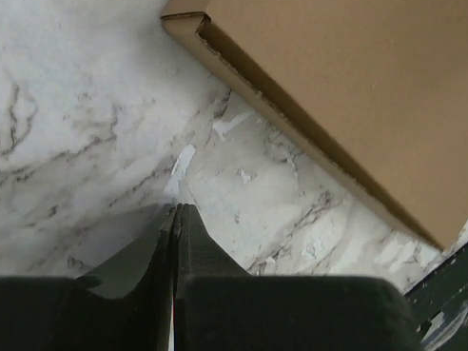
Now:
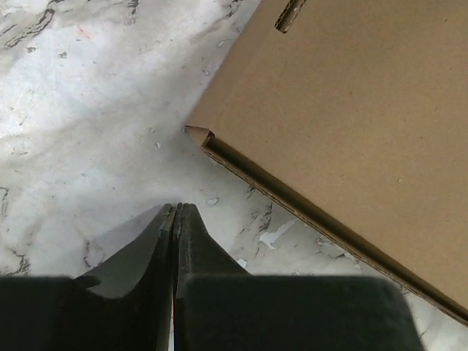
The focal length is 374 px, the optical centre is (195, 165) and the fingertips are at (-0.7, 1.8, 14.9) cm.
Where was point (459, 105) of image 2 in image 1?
[426, 11]
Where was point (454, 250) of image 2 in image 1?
[406, 156]
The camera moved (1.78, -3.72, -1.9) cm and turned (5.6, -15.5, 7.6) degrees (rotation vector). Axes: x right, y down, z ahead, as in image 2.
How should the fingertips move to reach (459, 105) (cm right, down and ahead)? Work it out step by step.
Same point in image 1: (426, 11)
Lens distortion: small
Corrected for the turn = (426, 11) rotated by (-5.6, 15.5, -7.6) degrees = (555, -19)
Shift in y = -19 - 105 = -124 px
Pixels from centre = -19 - 165 = -184 px
Depth = (focal length * move down - pixels from centre * move ahead) / shift = (374 * (-3.72) - (-184) * (-1.9)) / (-124) = (-1391.28 - 349.6) / (-124) = -1740.88 / (-124) = 14.0 cm
Right of the camera = (x - centre x) * depth / focal length = (459 - 195) * 14.0 / 374 = 9.9 cm
Down from the camera = (y - centre y) * depth / focal length = (105 - 165) * 14.0 / 374 = -2.2 cm
From the fingertips = (right, down, depth) - fingertips = (9.9, -2.2, 14.0) - (-0.7, 1.8, 14.9) = (10.6, -4.0, -0.9) cm
Is that point where the fingertips would close? no
